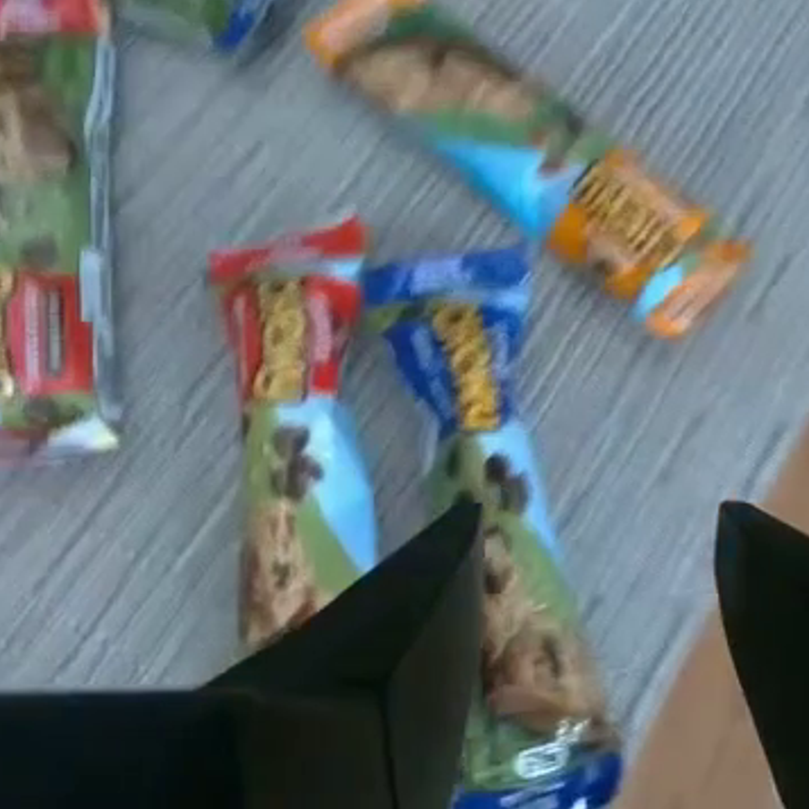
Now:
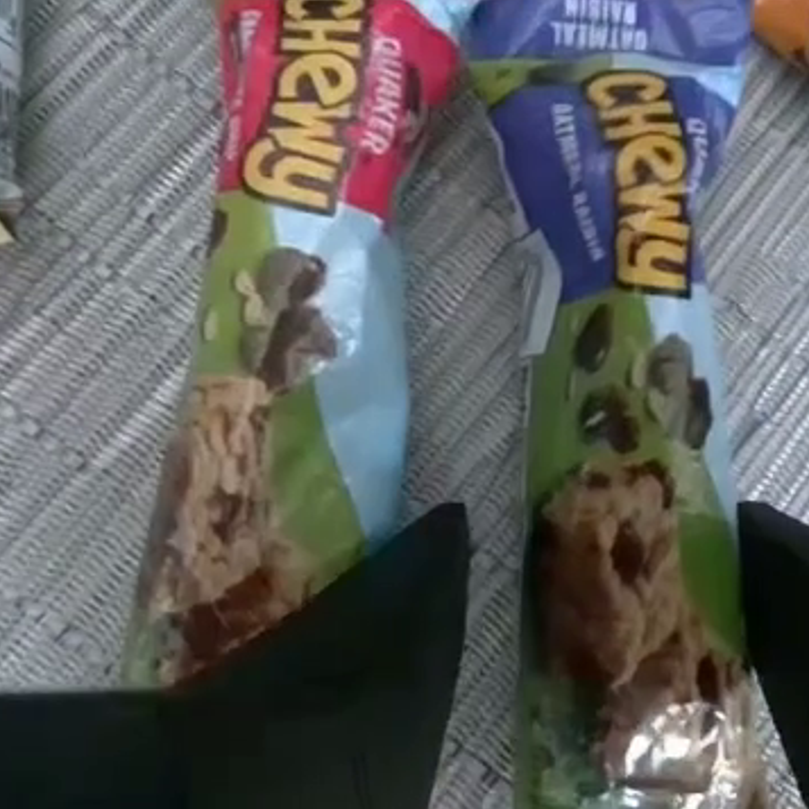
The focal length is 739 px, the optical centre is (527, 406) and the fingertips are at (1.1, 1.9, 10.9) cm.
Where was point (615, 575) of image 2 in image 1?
[485, 594]
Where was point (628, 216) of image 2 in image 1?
[462, 390]
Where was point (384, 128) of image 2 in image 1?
[324, 348]
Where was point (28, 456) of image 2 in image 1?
[131, 571]
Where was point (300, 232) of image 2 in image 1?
[291, 414]
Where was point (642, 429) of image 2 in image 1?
[486, 508]
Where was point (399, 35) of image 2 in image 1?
[323, 294]
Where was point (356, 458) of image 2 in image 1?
[348, 532]
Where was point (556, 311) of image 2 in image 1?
[435, 448]
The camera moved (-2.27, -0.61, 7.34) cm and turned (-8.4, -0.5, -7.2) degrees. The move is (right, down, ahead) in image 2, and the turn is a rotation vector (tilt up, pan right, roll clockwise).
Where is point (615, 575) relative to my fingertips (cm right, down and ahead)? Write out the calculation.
Same point in image 1: (485, 594)
Lens distortion: small
With the camera's turn undone = (485, 594) rotated by (8.4, 0.5, 7.2) degrees = (477, 476)
Disparity in x = 477 − 615 = -138 px
Pixels from centre = 477 − 527 = -50 px
Depth = (focal length × move right − pixels from centre × move ahead) ÷ disparity = (739 × (-2.27) − (-50) × 7.34) ÷ (-138) = (-1677.53 − (-367)) ÷ (-138) = -1310.53 ÷ (-138) = 9.5 cm
Right of the camera = (x − centre x) × depth ÷ focal length = (615 − 527) × 9.5 ÷ 739 = 1.1 cm
Down from the camera = (y − centre y) × depth ÷ focal length = (575 − 406) × 9.5 ÷ 739 = 2.2 cm
Offset = (right, down, depth) − fingertips = (1.1, 2.2, 9.5) − (1.1, 1.9, 10.9) = (0.0, 0.3, -1.4) cm
If I closed now, would that point be between the fingertips? yes
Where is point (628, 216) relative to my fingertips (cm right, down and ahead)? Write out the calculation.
Same point in image 1: (462, 390)
Lens distortion: small
With the camera's turn undone = (462, 390) rotated by (8.4, 0.5, 7.2) degrees = (477, 273)
Disparity in x = 477 − 628 = -151 px
Pixels from centre = 477 − 527 = -50 px
Depth = (focal length × move right − pixels from centre × move ahead) ÷ disparity = (739 × (-2.27) − (-50) × 7.34) ÷ (-151) = (-1677.53 − (-367)) ÷ (-151) = -1310.53 ÷ (-151) = 8.7 cm
Right of the camera = (x − centre x) × depth ÷ focal length = (628 − 527) × 8.7 ÷ 739 = 1.2 cm
Down from the camera = (y − centre y) × depth ÷ focal length = (216 − 406) × 8.7 ÷ 739 = -2.2 cm
Offset = (right, down, depth) − fingertips = (1.2, -2.2, 8.7) − (1.1, 1.9, 10.9) = (0.1, -4.1, -2.2) cm
If I closed now, would that point be between the fingertips? no
